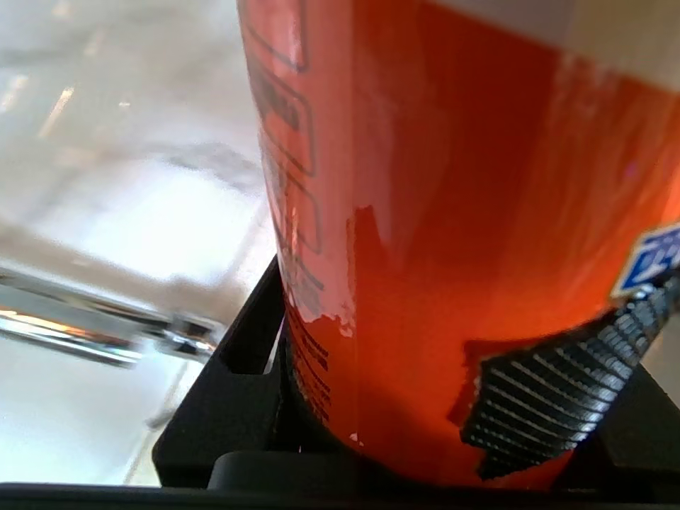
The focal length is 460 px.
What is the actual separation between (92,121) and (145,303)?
171 millimetres

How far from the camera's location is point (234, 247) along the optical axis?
51.3 cm

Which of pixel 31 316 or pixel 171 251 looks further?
pixel 171 251

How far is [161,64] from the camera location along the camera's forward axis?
419 mm

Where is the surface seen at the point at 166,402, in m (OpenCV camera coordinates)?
(-0.182, 0.157, 0.499)

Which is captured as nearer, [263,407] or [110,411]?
[263,407]

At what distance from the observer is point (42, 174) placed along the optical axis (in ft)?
1.255

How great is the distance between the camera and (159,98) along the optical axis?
425 mm

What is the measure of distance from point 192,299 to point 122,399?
0.382ft

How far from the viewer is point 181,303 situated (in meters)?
0.488

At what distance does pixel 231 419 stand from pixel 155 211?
0.409m

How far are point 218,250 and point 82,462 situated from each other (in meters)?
0.241

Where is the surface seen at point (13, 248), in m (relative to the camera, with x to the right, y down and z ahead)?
(-0.259, -0.005, 0.383)

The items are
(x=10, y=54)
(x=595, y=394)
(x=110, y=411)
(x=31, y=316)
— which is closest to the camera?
(x=595, y=394)

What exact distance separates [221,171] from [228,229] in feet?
0.205

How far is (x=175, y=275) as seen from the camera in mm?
478

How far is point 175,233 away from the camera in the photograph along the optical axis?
46.7 centimetres

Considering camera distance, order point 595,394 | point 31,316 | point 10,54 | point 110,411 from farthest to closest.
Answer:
point 110,411 → point 10,54 → point 31,316 → point 595,394

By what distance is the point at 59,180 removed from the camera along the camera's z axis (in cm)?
39.1

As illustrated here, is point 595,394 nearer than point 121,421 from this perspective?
Yes

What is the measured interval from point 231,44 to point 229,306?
0.270 metres

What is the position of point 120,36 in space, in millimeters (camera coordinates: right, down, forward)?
(-180, -180, 393)

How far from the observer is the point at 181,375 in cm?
50.5
